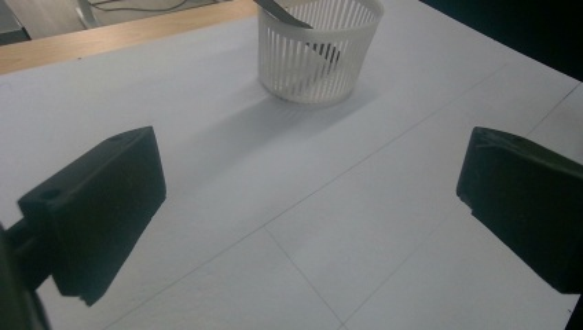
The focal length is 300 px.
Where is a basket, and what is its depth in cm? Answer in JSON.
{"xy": [310, 58], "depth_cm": 29.0}
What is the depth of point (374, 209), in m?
0.268
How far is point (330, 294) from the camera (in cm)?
21.6
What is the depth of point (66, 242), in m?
0.054
